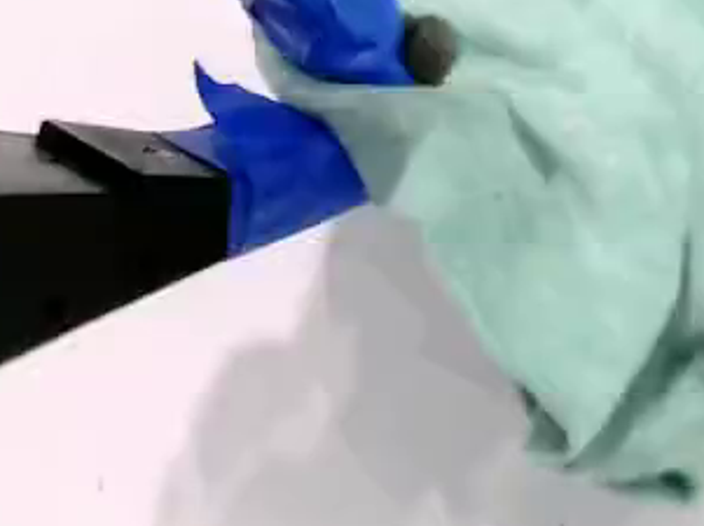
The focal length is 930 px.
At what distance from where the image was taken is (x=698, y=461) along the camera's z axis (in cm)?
13.4

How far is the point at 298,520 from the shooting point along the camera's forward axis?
19.5cm

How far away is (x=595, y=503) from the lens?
5.77 inches

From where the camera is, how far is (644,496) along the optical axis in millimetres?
140
